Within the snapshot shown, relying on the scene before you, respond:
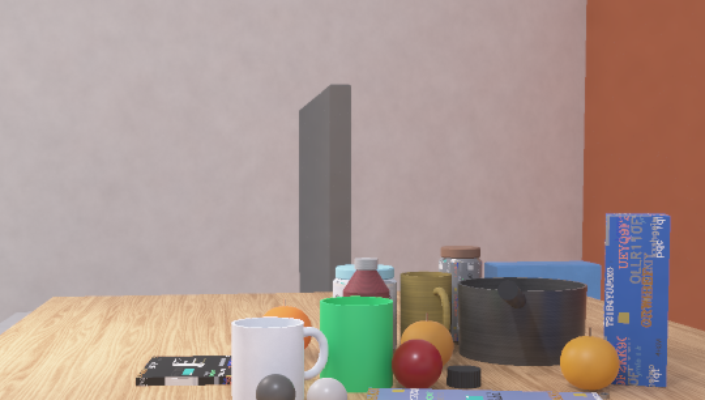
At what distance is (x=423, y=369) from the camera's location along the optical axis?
38.01 inches

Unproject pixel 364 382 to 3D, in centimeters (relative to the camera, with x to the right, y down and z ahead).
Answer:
(1.4, 19.9, 97.8)

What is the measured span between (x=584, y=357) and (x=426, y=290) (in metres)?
0.268

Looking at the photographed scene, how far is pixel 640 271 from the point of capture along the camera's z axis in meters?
1.013

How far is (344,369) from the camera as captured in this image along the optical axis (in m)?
0.979

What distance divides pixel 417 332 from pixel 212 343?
349mm

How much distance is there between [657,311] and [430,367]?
26.7cm

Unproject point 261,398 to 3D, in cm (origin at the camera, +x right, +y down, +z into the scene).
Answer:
(-8.9, 19.3, 87.1)

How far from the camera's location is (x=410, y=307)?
119.5cm

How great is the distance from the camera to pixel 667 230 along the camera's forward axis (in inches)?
39.55

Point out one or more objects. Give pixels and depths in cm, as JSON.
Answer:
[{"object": "cap", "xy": [464, 377], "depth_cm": 99.9}, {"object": "mug", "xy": [358, 341], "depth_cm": 97.6}, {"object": "ball", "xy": [276, 394], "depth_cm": 86.7}]

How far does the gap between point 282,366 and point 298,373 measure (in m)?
0.023

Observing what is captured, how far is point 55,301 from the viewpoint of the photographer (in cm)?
174.3

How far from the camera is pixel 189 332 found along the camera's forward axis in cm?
137.5

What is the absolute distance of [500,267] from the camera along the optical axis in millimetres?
2498
